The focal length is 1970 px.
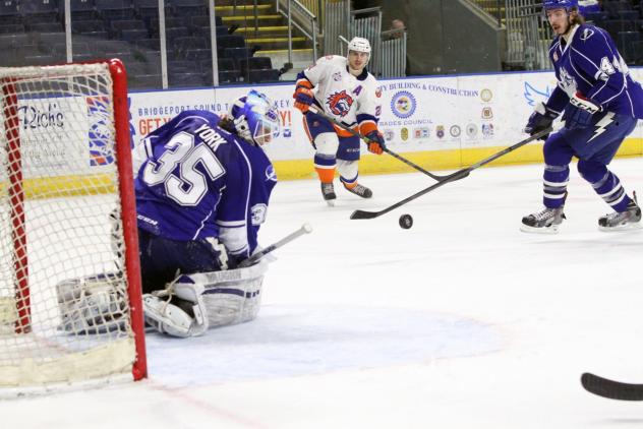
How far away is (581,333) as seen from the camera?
18.9 feet

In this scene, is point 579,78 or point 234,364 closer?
point 234,364

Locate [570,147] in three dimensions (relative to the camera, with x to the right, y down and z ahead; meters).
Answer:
(1.25, -0.33, 9.85)

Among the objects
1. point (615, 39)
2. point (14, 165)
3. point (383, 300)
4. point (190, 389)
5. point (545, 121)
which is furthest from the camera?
point (615, 39)

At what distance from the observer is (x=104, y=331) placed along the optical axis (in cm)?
582

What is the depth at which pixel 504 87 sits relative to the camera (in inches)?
696

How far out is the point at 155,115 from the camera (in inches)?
625

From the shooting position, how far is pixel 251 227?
6.16 meters

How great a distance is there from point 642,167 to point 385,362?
11446 millimetres

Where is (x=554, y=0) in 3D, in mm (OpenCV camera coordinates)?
(1115, -1023, 9398)

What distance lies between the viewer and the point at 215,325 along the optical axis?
6.12 metres

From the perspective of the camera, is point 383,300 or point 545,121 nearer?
point 383,300

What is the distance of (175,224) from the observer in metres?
6.00

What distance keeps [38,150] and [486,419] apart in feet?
10.3

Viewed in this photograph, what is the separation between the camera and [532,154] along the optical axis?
17.9 metres

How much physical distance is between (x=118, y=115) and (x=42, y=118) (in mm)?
2202

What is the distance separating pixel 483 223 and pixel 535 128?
3.17 ft

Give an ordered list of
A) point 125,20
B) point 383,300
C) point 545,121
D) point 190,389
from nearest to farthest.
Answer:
point 190,389 < point 383,300 < point 545,121 < point 125,20

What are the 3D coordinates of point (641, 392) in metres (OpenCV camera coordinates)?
(0.68, 0.38, 4.20)

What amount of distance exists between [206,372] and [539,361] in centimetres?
88

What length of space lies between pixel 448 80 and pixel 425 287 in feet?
32.9

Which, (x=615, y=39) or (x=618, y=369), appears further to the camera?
(x=615, y=39)

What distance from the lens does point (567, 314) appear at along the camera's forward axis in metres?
6.33
